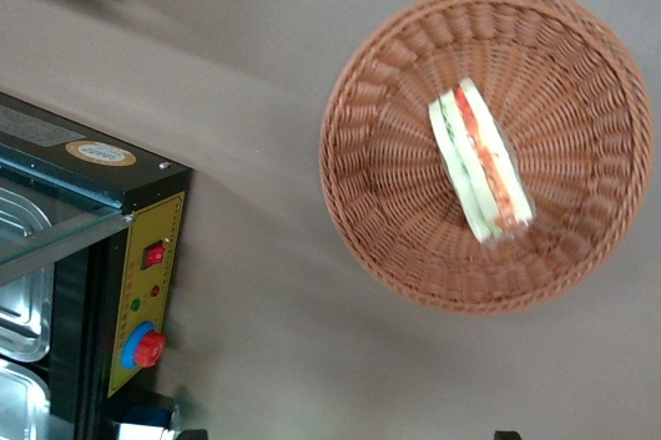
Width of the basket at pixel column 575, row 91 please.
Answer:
~29.0 cm
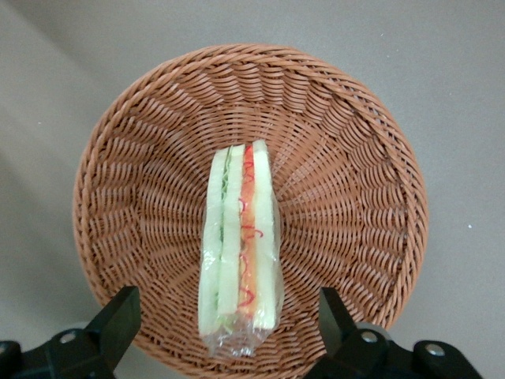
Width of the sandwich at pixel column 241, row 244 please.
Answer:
~5.4 cm
